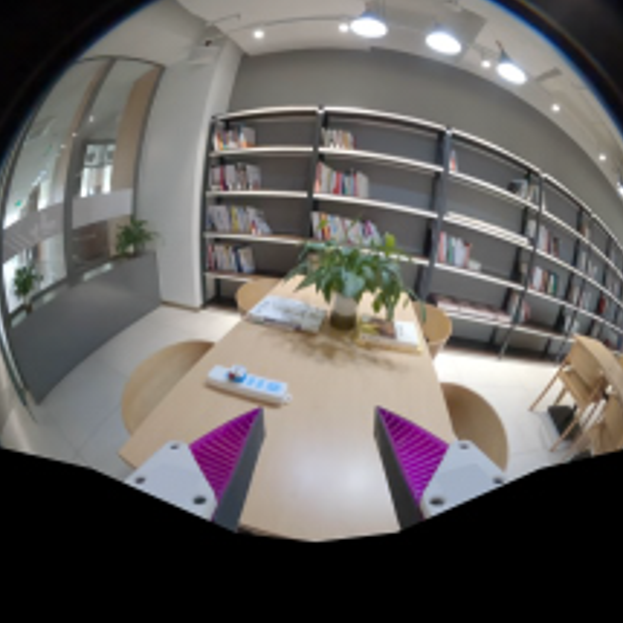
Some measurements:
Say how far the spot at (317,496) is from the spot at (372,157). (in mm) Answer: I'd say 2190 mm.
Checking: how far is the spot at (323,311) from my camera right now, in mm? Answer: The spot at (323,311) sits about 960 mm away.
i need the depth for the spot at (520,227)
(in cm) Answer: Depth: 177.9 cm.
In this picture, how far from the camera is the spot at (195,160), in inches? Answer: I'd say 74.9 in.
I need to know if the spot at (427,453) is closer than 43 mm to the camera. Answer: No.
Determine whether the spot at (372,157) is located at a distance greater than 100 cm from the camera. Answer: Yes.
